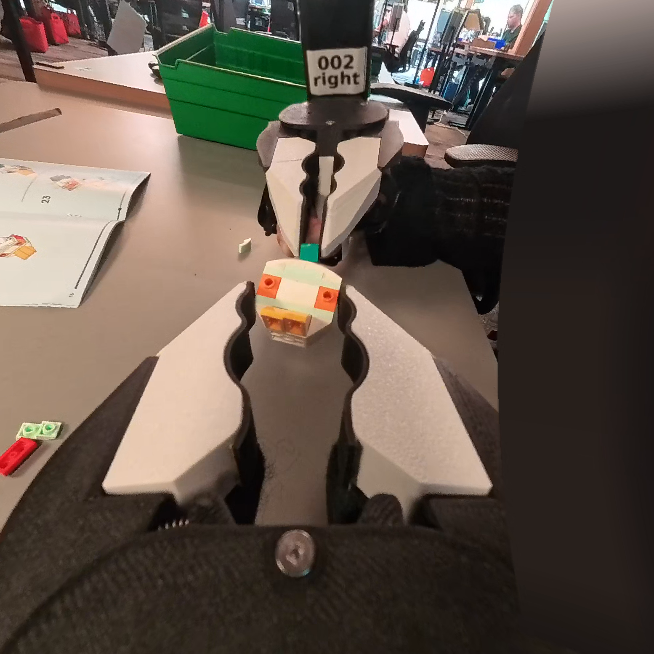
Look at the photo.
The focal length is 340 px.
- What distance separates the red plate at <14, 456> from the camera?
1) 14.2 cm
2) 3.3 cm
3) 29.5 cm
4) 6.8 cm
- 1) 14.2 cm
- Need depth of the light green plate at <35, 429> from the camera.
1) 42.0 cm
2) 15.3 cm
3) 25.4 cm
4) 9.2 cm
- 2) 15.3 cm
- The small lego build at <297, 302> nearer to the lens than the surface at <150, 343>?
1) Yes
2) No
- 1) Yes
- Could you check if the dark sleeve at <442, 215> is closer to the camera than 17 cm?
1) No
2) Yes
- 1) No
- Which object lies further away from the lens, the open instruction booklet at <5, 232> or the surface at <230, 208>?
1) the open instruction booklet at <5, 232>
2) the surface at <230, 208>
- 2) the surface at <230, 208>
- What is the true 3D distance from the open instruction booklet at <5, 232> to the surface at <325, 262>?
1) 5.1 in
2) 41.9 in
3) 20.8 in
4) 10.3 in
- 4) 10.3 in
